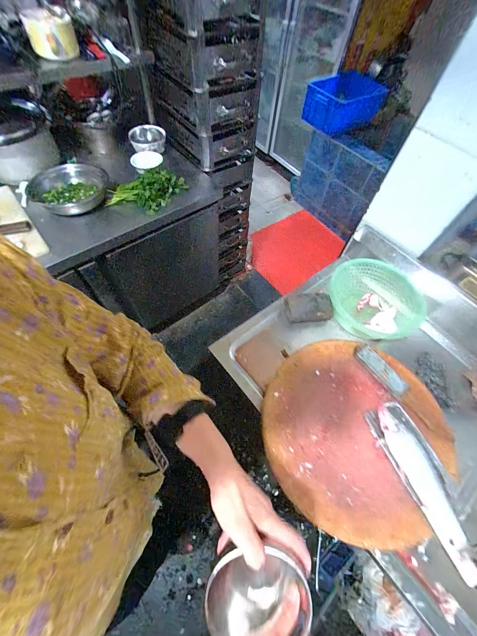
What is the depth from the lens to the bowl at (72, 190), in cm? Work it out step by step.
Edge pixels: (25, 190), (108, 190)
Actual span across the line of sight ≈ 29.6 cm
Span in pixels = 108 - 25 = 83 px
Focal length ≈ 260 px
Distance from the camera = focal length × actual span / span in pixels = 260 × 29.6 / 83 = 92.7 cm
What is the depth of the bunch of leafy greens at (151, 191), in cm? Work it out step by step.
Edge pixels: (108, 206), (173, 172)
Actual span across the line of sight ≈ 26.2 cm
Span in pixels = √((173 - 108)² + (206 - 172)²) = 73 px
Distance from the camera = focal length × actual span / span in pixels = 260 × 26.2 / 73 = 93.3 cm
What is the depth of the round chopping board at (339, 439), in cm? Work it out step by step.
Edge pixels: (358, 343), (358, 548)
Actual span across the line of sight ≈ 44.9 cm
Span in pixels = 548 - 343 = 205 px
Distance from the camera = focal length × actual span / span in pixels = 260 × 44.9 / 205 = 56.9 cm
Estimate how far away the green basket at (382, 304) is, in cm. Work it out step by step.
Edge pixels: (329, 299), (424, 299)
Actual span across the line of sight ≈ 27.3 cm
Span in pixels = 424 - 329 = 95 px
Distance from the camera = focal length × actual span / span in pixels = 260 × 27.3 / 95 = 74.7 cm
